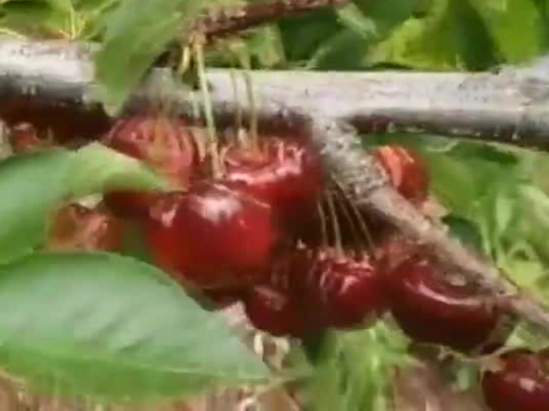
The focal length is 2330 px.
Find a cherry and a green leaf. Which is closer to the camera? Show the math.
Cherry: pixel (212, 236), depth ≈ 47.3 cm
Green leaf: pixel (84, 325), depth ≈ 41.1 cm
Comparison: 41.1 < 47.3
Closer to the camera: green leaf
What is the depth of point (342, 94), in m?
0.479
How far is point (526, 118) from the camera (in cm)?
45.9
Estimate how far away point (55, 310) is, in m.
0.411
